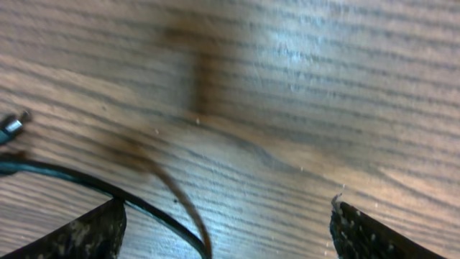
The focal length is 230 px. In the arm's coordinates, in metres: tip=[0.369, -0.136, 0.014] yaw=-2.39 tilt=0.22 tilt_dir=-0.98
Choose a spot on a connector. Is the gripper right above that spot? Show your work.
Connector: pixel (11, 124)
Going straight down, the gripper lands at: (227, 188)
Offset right in the picture ≈ -0.095 m
Offset up in the picture ≈ 0.031 m
Picture right, in the arm's axes = (cos(yaw), sin(yaw)) = (cos(-2.39), sin(-2.39)) = (-0.731, -0.683)
Picture up, in the arm's axes = (-sin(yaw), cos(yaw)) = (0.683, -0.731)
Move = offset right × picture right + offset up × picture up = -0.095 × (-0.731, -0.683) + 0.031 × (0.683, -0.731) = (0.091, 0.042) m
New position = tip + move = (0.369, -0.136) + (0.091, 0.042) = (0.460, -0.094) m
Distance to move = √(0.091² + 0.042²) = 0.100 m
Lined up (within 0.02 m)? 0.100 ≥ 0.02, so no
